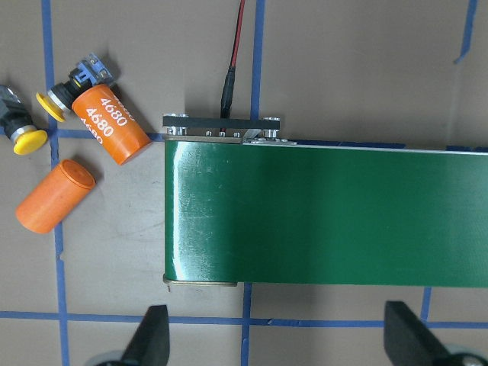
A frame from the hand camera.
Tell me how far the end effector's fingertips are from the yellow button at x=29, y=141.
roughly 14.0 inches
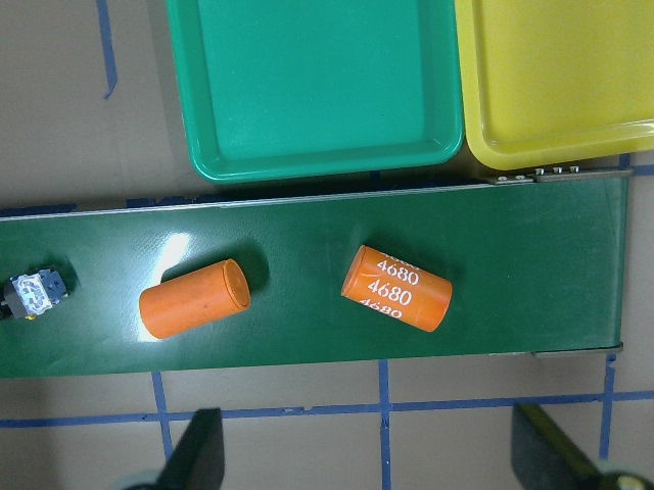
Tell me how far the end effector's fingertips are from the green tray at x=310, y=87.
roughly 13.8 inches
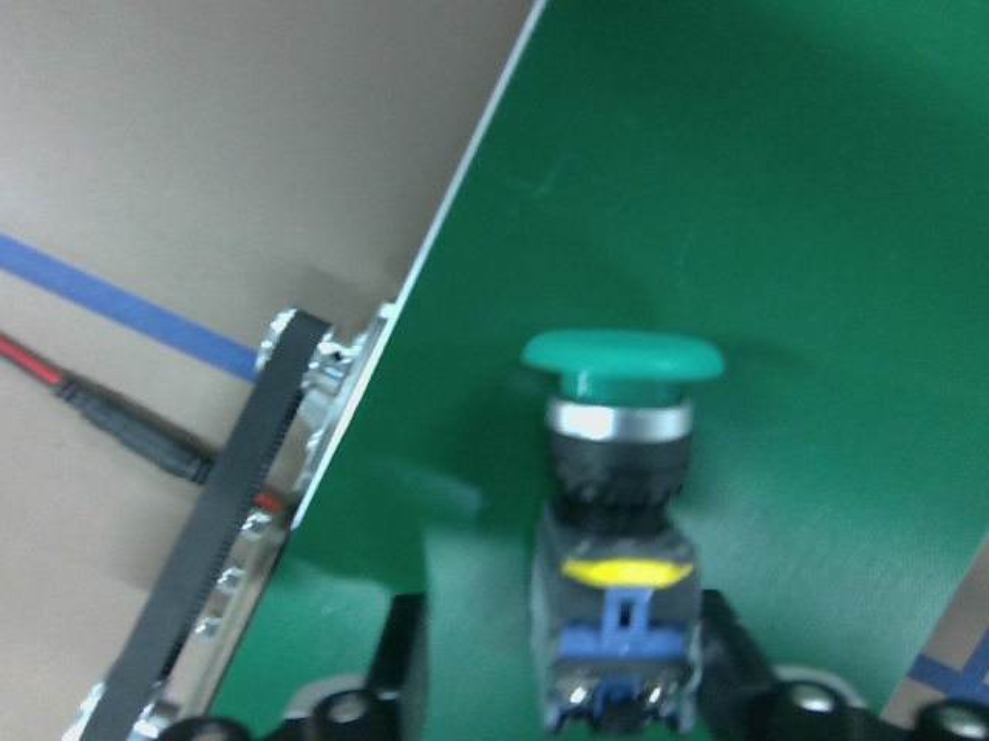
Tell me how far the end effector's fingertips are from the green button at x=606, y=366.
roughly 2.4 inches
